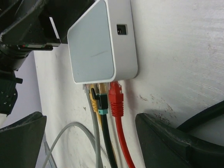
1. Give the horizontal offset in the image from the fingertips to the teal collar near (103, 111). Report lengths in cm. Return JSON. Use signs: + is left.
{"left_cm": -1.3}
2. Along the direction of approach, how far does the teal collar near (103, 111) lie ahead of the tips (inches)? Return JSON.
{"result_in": 0.7}
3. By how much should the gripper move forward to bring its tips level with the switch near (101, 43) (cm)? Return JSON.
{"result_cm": 4.5}
